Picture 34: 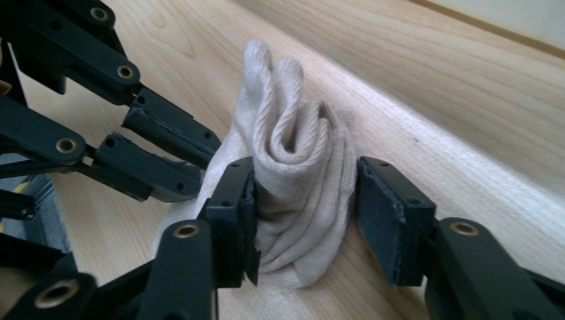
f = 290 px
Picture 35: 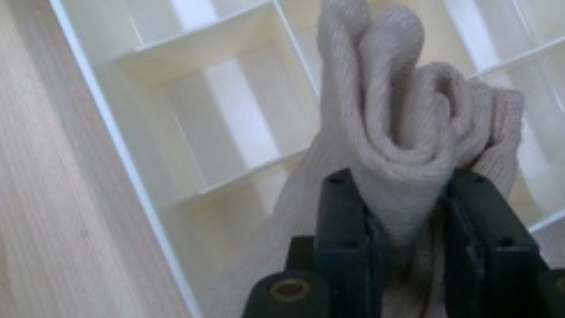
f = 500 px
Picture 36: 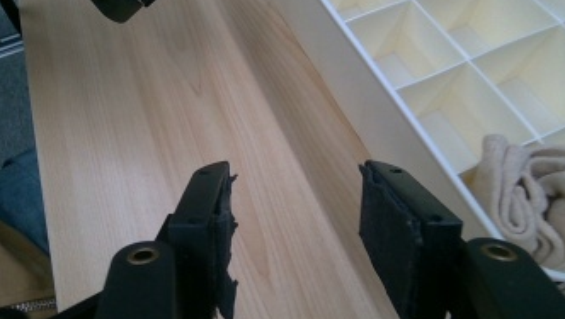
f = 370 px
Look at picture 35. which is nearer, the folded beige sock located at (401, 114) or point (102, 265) folded beige sock located at (401, 114)
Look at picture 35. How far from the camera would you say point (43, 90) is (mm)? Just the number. 244
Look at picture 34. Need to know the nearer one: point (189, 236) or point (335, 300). point (189, 236)
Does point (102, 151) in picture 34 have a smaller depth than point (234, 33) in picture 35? Yes
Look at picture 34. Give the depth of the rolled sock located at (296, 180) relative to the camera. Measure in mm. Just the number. 79
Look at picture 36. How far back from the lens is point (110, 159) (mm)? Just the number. 253
